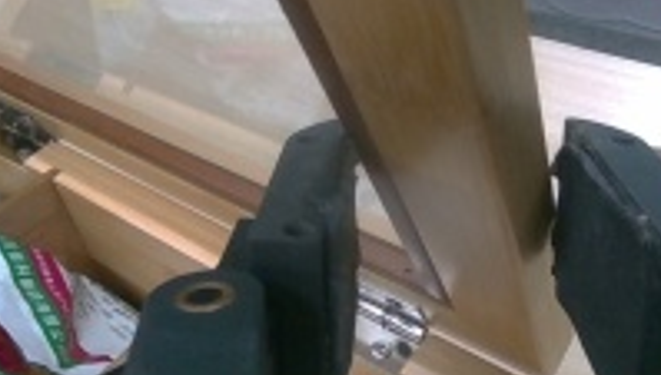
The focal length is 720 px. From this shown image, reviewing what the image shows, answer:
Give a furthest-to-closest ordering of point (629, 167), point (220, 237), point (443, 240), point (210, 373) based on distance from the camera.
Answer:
1. point (220, 237)
2. point (443, 240)
3. point (629, 167)
4. point (210, 373)

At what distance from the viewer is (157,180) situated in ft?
0.66

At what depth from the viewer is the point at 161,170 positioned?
198 mm

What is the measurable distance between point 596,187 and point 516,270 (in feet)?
0.06

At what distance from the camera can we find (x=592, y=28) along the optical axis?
4.865 feet

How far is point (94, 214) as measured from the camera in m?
0.21

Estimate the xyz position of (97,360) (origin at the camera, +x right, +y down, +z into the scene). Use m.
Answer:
(-0.053, 0.040, 0.176)

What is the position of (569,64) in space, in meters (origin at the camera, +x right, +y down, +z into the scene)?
(0.120, -0.061, 0.350)

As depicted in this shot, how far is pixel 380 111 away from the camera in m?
0.09

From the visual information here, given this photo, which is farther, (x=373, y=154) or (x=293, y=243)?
(x=373, y=154)

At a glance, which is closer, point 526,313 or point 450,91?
point 450,91

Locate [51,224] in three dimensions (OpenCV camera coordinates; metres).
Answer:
(-0.080, 0.010, 0.218)

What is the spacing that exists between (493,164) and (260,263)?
2.8 centimetres

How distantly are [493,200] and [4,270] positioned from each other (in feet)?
0.47

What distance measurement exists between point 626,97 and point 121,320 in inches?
9.50

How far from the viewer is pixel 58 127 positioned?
0.22 m

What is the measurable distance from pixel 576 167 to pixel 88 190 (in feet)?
0.51

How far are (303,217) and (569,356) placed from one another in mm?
181

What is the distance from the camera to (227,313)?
0.07m

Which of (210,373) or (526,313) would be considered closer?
(210,373)

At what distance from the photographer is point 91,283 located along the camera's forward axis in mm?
222

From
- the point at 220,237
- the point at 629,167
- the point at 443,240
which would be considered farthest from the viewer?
the point at 220,237

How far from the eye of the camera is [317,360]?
0.08 m
